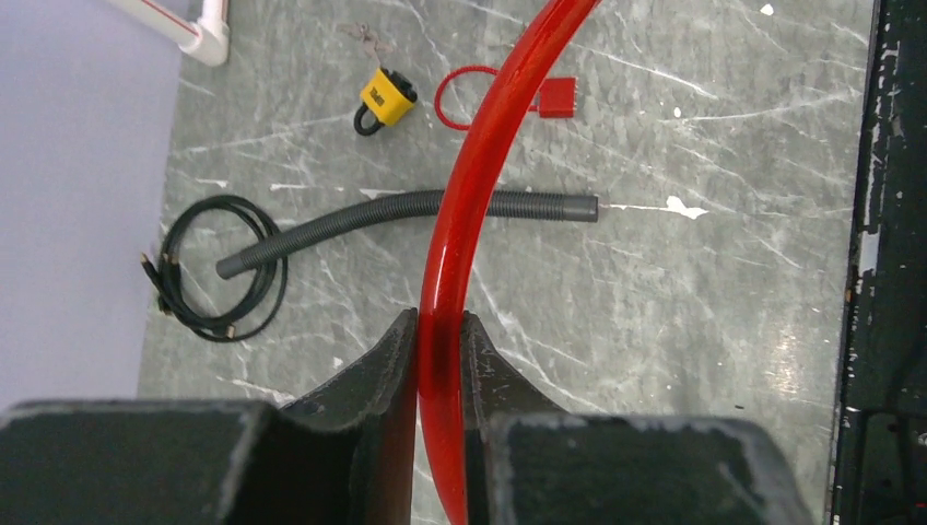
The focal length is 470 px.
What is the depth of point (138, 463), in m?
0.031
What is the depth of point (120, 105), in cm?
52.1
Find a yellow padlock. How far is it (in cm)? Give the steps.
Position in the image: (387, 95)
Edge pixels: (362, 134), (403, 76)
Apparent size = sqrt((403 - 362)^2 + (134 - 76)^2) = 71 px
Actual size: about 7.0 cm
Depth = focal length * actual size / apparent size = 470 * 7.0 / 71 = 46.3 cm
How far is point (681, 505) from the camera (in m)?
0.030
